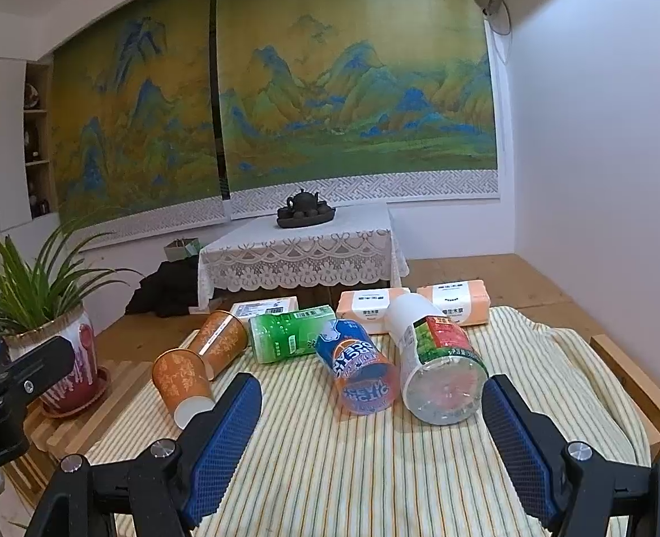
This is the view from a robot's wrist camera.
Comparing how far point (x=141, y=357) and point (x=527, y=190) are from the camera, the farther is point (x=527, y=190).
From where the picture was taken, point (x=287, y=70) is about 1.65 meters away.
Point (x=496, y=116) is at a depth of 1.58 meters.
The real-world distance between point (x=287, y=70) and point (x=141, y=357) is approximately 1.54 meters.
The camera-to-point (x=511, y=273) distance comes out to 1.50 meters.
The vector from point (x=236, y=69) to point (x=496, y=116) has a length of 1.43 meters.
